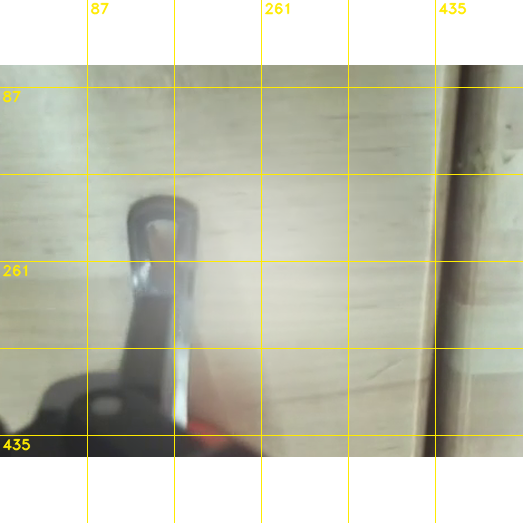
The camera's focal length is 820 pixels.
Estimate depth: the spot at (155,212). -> 233 millimeters
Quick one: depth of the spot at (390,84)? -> 225 millimeters
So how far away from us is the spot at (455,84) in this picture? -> 227 millimeters
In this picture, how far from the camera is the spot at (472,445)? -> 284 millimeters
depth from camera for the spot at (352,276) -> 251 millimeters
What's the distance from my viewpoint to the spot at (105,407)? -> 113 millimeters
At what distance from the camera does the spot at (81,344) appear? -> 256 millimeters
